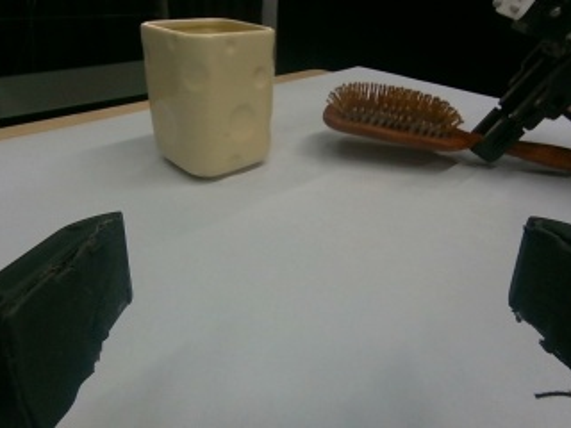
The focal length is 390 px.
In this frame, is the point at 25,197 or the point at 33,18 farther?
the point at 33,18

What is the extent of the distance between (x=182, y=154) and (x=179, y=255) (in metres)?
0.104

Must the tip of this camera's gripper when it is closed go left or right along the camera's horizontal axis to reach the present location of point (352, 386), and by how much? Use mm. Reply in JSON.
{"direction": "right", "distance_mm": 20}

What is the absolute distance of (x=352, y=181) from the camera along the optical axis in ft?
1.089

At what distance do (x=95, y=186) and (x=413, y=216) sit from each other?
24.6 cm

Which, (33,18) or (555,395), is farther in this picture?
(33,18)

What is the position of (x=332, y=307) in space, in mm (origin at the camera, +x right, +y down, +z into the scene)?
(25, 50, 207)

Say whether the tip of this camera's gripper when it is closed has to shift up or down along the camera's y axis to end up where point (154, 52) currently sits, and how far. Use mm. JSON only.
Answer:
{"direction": "up", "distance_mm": 127}

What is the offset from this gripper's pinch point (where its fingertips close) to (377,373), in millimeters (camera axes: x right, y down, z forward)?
(32, 64, 60)

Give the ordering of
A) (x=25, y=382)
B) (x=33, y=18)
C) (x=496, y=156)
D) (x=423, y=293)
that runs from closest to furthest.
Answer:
(x=25, y=382) → (x=423, y=293) → (x=496, y=156) → (x=33, y=18)

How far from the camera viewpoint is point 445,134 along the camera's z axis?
346 millimetres

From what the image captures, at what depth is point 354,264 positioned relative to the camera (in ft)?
0.778

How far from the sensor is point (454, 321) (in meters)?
0.202

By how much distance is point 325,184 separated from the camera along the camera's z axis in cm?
32.4

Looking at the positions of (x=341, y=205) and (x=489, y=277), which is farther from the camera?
(x=341, y=205)

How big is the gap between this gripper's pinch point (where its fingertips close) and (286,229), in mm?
154

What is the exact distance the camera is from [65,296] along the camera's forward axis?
6.7 centimetres

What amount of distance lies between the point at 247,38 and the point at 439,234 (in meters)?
0.195

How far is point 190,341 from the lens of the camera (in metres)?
0.184

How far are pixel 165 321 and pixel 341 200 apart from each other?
165 millimetres

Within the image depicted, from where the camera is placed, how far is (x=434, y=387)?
0.554 feet

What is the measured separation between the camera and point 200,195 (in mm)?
300

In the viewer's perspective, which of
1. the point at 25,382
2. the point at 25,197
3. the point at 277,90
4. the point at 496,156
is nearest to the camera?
the point at 25,382

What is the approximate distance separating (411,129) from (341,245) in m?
0.150

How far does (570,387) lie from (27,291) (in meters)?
0.212

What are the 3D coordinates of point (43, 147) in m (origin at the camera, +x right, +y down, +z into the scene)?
(-0.227, -0.063, 0.361)

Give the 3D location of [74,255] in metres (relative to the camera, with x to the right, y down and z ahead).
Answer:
(-0.039, 0.008, 0.071)
